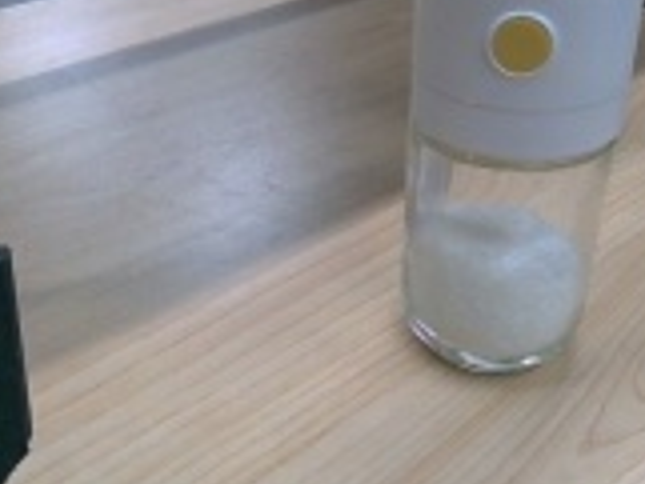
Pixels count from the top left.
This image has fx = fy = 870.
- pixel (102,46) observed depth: 57 cm
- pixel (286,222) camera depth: 40 cm
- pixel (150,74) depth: 54 cm
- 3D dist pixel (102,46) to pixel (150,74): 6 cm
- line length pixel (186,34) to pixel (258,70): 8 cm
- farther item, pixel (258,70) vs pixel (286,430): Pixel (258,70)
